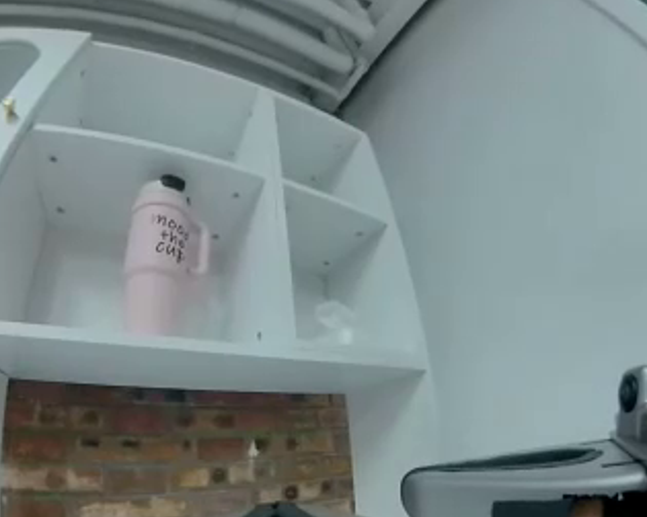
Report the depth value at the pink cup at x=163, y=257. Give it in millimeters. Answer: Its depth is about 379 mm.
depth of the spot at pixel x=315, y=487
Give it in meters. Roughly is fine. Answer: That's 0.58 m.
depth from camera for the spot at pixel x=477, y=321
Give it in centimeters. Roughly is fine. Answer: I'd estimate 81 cm.
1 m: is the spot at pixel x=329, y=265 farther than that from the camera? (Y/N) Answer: N.
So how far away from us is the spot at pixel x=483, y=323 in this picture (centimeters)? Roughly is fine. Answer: Close to 79 cm.
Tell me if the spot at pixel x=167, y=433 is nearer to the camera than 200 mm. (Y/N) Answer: N.
